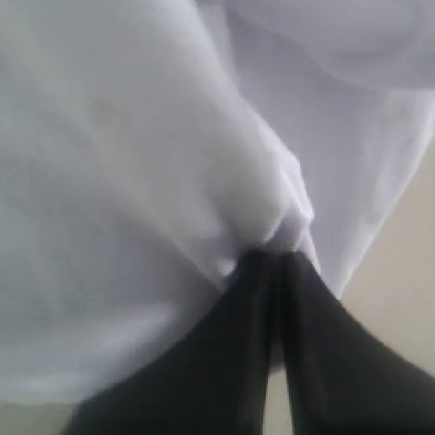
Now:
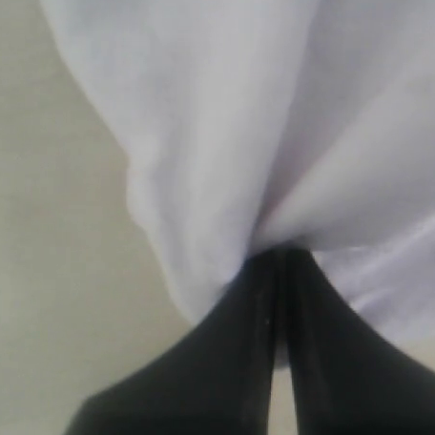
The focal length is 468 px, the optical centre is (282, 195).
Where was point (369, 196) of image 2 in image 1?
out of view
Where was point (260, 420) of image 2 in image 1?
on the gripper
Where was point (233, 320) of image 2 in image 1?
on the gripper
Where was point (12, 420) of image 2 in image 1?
out of view
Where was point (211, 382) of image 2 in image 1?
on the gripper
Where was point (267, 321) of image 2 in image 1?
on the gripper
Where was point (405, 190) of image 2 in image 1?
out of view
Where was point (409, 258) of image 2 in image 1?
out of view
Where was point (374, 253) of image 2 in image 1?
out of view
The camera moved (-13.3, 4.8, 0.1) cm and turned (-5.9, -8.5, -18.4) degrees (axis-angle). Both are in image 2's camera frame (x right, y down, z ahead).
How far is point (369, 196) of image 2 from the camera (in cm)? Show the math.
In image 1: out of view, so can't triangulate
Depth ~ 12.5 cm
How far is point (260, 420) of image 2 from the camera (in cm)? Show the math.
In image 1: it moves with the camera, so can't triangulate
Depth ~ 9.1 cm
